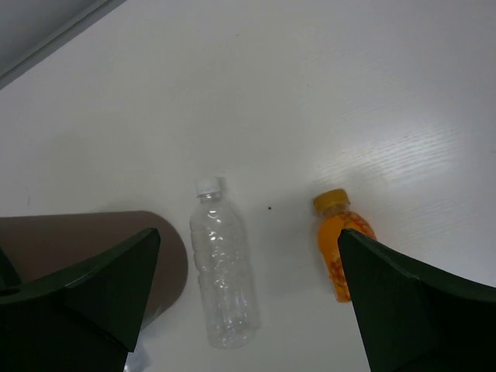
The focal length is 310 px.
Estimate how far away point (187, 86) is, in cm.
43.2
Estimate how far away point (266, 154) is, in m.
0.40
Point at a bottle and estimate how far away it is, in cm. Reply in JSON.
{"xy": [218, 234], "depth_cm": 42.4}
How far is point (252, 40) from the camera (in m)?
0.40
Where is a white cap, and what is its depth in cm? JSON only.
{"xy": [209, 185], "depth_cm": 42.5}
